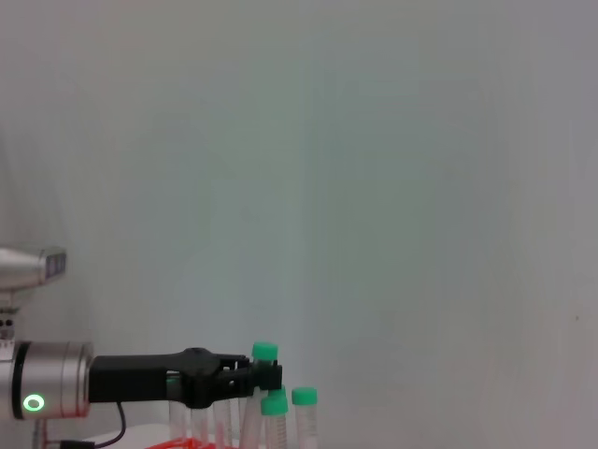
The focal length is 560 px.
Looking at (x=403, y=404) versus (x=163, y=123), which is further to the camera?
(x=163, y=123)

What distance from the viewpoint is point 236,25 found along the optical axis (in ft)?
2.483

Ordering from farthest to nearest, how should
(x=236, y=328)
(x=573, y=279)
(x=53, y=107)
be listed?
(x=53, y=107)
(x=236, y=328)
(x=573, y=279)

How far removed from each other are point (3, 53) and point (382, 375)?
97.2 centimetres

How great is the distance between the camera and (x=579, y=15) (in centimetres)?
51.3

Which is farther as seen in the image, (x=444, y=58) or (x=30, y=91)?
(x=30, y=91)

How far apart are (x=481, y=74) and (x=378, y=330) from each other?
29.5cm

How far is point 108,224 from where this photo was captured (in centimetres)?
93.6

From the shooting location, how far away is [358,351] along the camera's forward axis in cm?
65.9

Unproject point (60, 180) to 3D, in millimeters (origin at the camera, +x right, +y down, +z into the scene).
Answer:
(-436, -82, 1015)

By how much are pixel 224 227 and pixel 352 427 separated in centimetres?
31.0

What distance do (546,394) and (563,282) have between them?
107 mm

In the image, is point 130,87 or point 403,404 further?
point 130,87

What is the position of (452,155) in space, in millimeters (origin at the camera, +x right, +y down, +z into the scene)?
(153, -73, 589)

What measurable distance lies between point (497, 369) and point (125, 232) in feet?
1.982

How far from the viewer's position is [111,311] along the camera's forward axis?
3.058 ft

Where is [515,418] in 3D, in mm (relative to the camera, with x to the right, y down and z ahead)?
(203, 187, 554)

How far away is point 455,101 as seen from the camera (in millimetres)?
586

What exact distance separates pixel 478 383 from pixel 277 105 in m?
0.406

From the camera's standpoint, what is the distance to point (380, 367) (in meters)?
0.642

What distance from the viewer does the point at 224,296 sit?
784mm

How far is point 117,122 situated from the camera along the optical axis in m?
0.918

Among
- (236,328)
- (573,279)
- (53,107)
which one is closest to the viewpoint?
(573,279)
